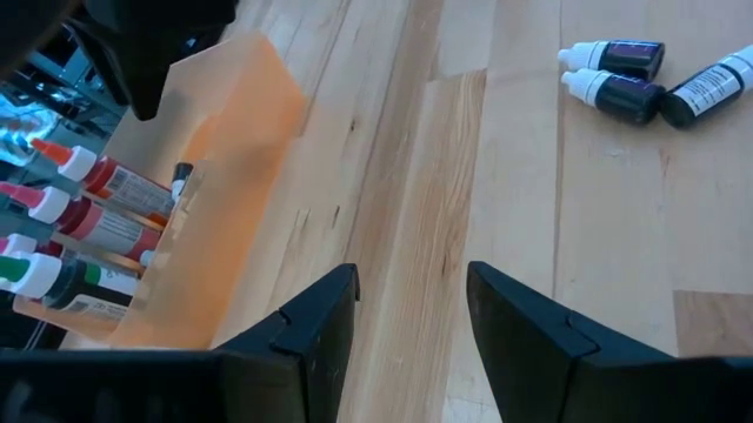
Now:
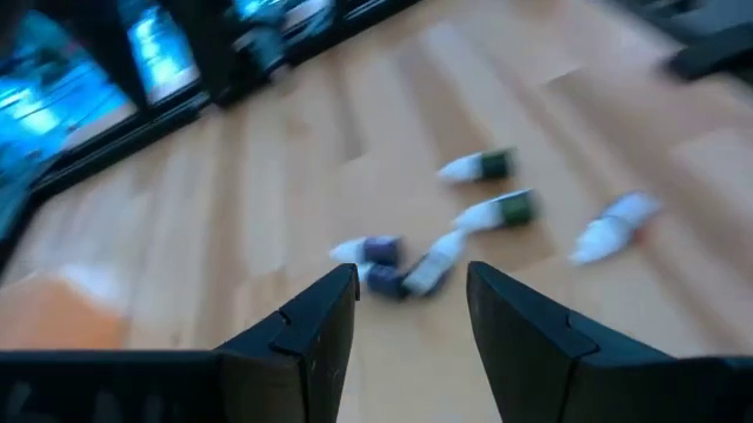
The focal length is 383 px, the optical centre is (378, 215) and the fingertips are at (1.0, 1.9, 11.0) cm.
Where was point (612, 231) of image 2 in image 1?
out of view
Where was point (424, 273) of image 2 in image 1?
[698, 89]
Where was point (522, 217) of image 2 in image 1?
out of view
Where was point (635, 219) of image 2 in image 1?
out of view
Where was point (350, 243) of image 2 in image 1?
[590, 44]
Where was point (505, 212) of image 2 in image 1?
out of view
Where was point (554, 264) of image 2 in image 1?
out of view
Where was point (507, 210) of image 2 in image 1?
out of view
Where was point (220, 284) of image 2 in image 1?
[410, 79]
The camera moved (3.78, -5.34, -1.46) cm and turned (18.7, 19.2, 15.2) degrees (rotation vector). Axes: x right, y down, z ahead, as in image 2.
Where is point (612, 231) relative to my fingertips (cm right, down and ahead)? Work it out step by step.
Match in image 1: out of view, so can't triangulate
Depth by eye ≈ 19.3 cm
Right of the camera = (x − centre x) × depth ÷ focal length = (612 − 378) × 19.3 ÷ 383 = 11.8 cm
Down from the camera = (y − centre y) × depth ÷ focal length = (231 − 215) × 19.3 ÷ 383 = 0.8 cm
From the fingertips = (right, down, depth) − fingertips = (11.8, 0.8, 19.3) − (1.0, 1.9, 11.0) = (10.8, -1.1, 8.3) cm
Between the fingers? no
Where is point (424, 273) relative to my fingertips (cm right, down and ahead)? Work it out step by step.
Match in image 1: (698, 89)
Lens distortion: small
Without the rotation = (698, 89) rotated by (-18.7, -19.2, -15.2) degrees = (492, 181)
Parallax in y = 181 − 273 = -92 px
Pixels from centre = 181 − 215 = -34 px
Depth = (focal length × move down − pixels from centre × move ahead) ÷ parallax = (383 × (-5.34) − (-34) × (-1.46)) ÷ (-92) = (-2045.22 − 49.64) ÷ (-92) = -2094.86 ÷ (-92) = 22.8 cm
Right of the camera = (x − centre x) × depth ÷ focal length = (424 − 378) × 22.8 ÷ 383 = 2.7 cm
Down from the camera = (y − centre y) × depth ÷ focal length = (273 − 215) × 22.8 ÷ 383 = 3.5 cm
From the fingertips = (right, down, depth) − fingertips = (2.7, 3.5, 22.8) − (1.0, 1.9, 11.0) = (1.7, 1.6, 11.8) cm
Between the fingers? no
